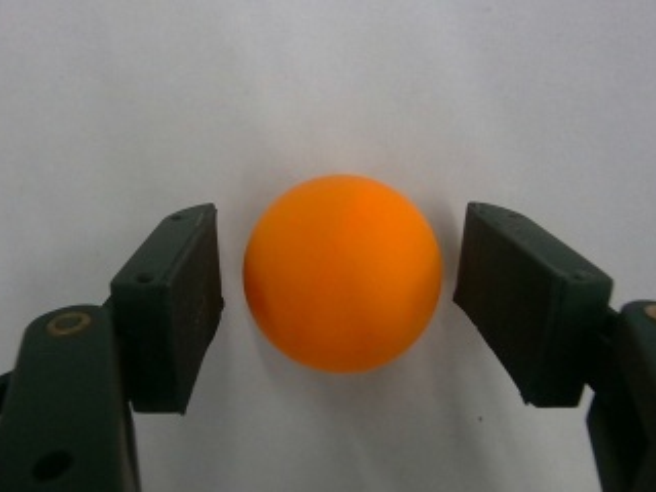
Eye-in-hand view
So how far away from us is the spot at (554, 251) in this picture in cm? Number only.
7.3
Is the orange ball at (343, 273) more remote from the camera than the spot at (300, 85)?
No.
The white table at (29, 93): more than 4.5 centimeters from the lens or not?
Yes.
